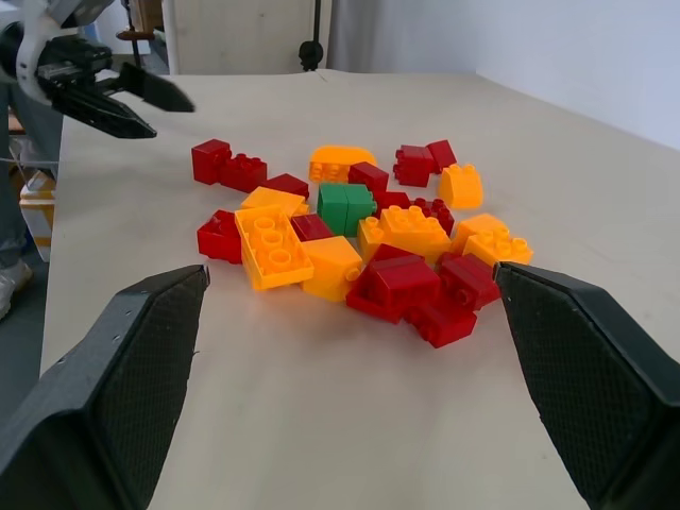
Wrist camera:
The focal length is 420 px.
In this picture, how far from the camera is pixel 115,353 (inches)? 2.4 in
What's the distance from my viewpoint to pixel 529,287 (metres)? 0.087 m
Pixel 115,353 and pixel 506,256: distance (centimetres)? 25.1 cm
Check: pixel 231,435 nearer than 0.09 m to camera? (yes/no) no
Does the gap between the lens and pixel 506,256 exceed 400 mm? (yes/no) no
